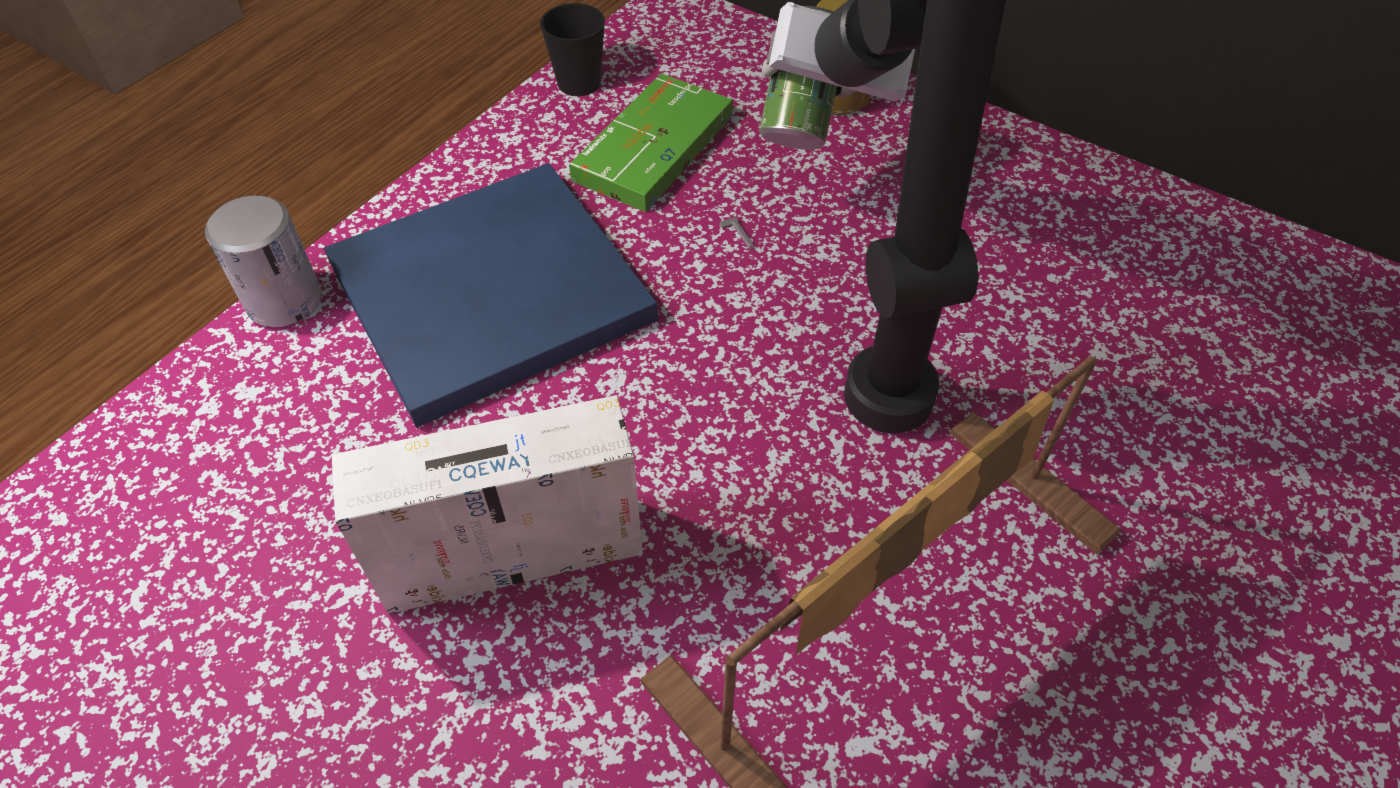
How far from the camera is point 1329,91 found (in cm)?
109.7

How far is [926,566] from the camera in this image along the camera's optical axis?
0.831 meters

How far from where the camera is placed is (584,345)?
958 millimetres

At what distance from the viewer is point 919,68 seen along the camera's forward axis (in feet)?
2.199

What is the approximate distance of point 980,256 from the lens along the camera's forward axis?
3.432 ft

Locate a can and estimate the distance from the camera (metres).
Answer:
(264, 260), 0.914 metres

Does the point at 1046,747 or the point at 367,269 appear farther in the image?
the point at 367,269

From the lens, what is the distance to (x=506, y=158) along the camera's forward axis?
1137 millimetres

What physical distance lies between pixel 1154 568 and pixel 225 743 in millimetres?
739

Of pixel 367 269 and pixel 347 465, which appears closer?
pixel 347 465

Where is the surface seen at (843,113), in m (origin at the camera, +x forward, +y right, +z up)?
(1.176, 0.168, 0.328)

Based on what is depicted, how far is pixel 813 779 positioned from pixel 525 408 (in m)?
0.411

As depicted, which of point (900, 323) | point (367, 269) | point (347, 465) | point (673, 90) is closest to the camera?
point (347, 465)

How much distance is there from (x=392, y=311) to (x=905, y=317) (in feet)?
1.588

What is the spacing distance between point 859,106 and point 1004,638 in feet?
2.150

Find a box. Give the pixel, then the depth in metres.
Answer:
[651,142], 1.115 metres

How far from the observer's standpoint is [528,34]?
2.641 meters

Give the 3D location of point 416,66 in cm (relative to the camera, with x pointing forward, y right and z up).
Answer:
(255.6, -71.9, 83.1)

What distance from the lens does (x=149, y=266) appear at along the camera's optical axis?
2.132 metres
